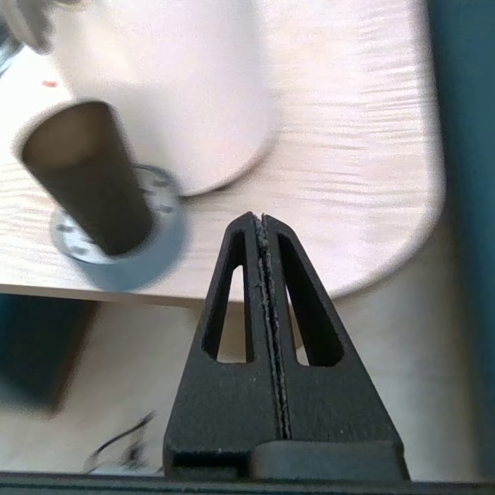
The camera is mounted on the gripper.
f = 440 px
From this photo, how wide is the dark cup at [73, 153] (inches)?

2.4 in

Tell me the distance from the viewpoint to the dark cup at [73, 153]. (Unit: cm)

32.4 cm

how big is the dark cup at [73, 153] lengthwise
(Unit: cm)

12.2 cm

